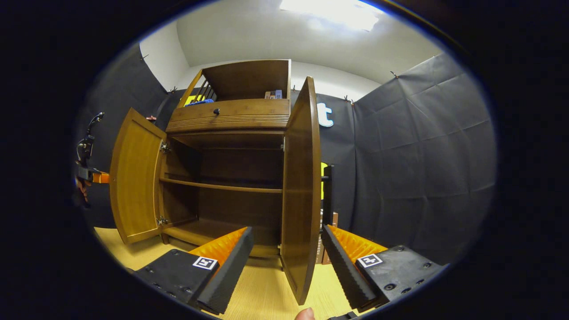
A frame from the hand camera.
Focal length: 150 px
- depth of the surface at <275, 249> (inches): 18.7
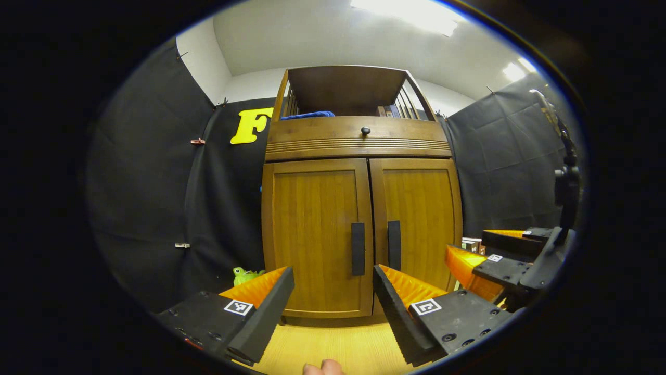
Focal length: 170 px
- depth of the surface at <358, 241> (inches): 14.2
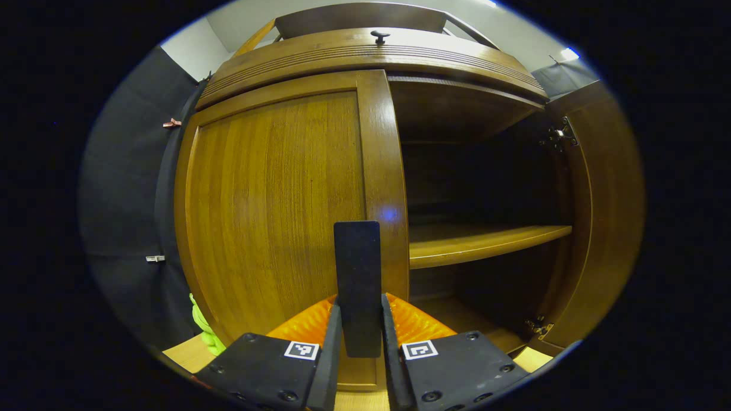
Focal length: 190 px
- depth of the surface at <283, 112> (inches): 6.4
